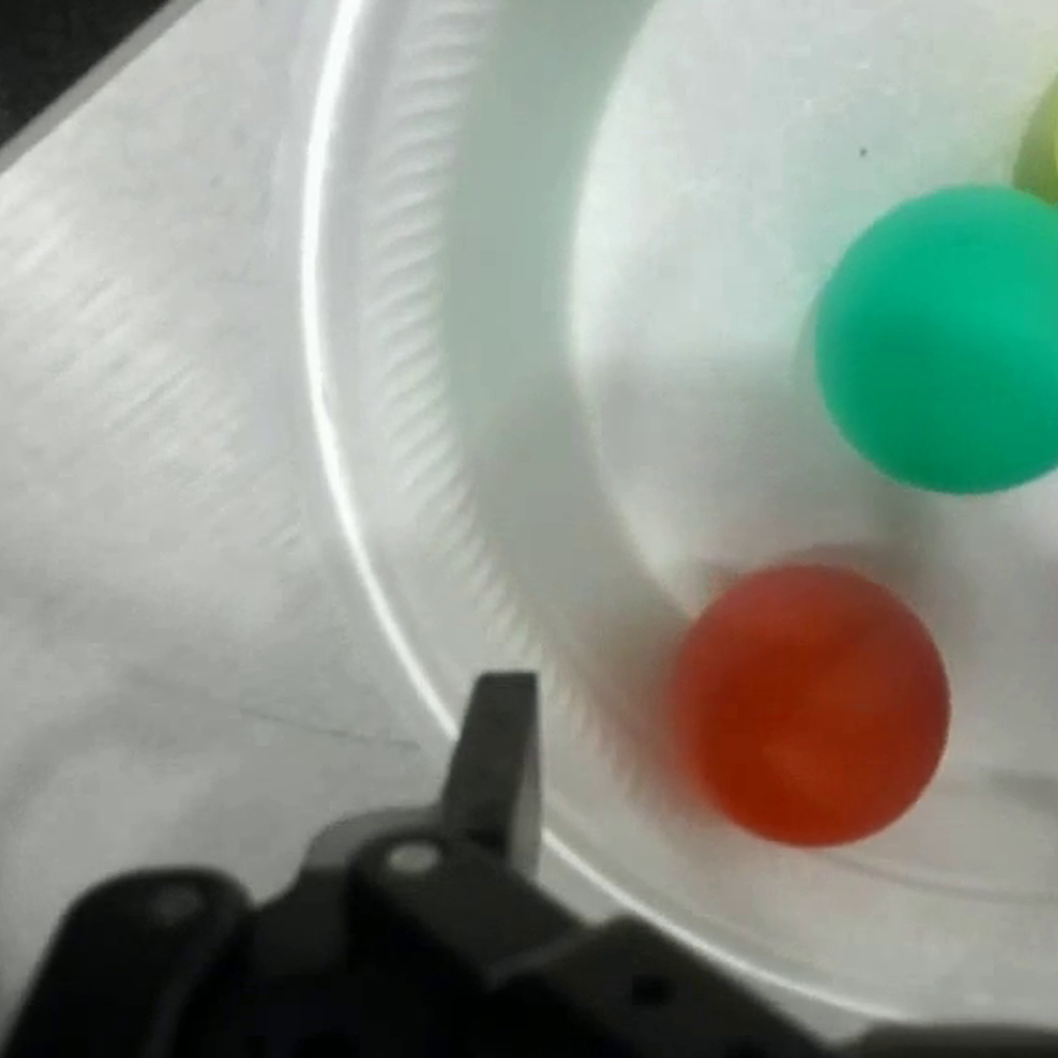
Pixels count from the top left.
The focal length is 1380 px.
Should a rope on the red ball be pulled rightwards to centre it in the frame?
no
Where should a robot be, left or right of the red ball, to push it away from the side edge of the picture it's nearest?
right
